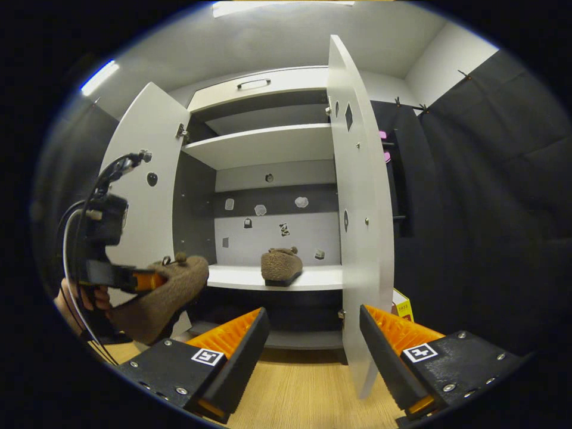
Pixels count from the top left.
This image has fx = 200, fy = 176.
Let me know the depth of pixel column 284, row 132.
506 mm
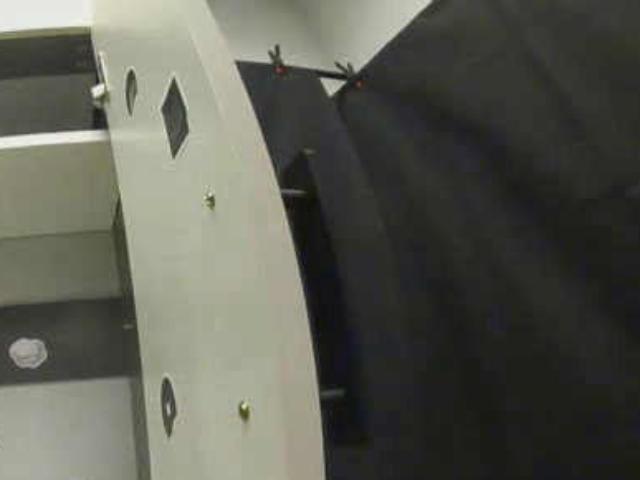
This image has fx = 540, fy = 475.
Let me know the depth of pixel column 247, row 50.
1550 mm
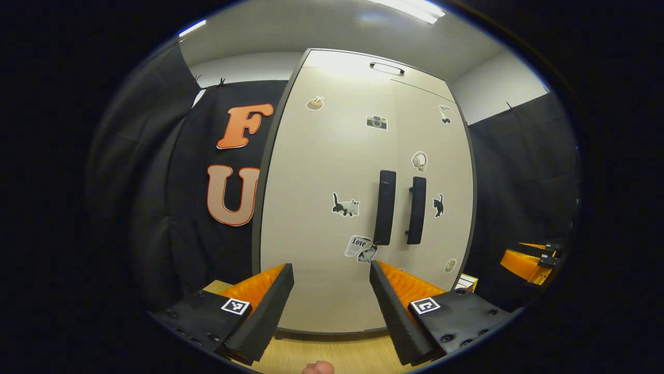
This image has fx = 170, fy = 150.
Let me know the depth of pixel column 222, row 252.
731 mm
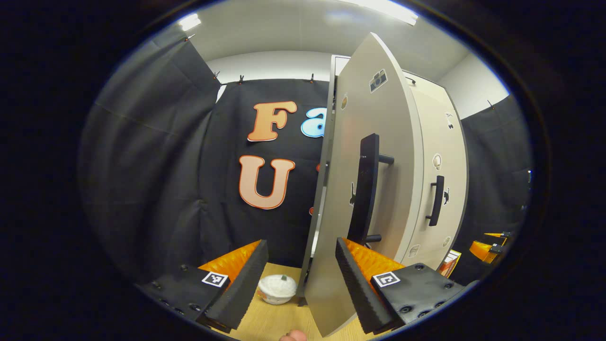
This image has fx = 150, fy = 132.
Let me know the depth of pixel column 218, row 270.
72 mm
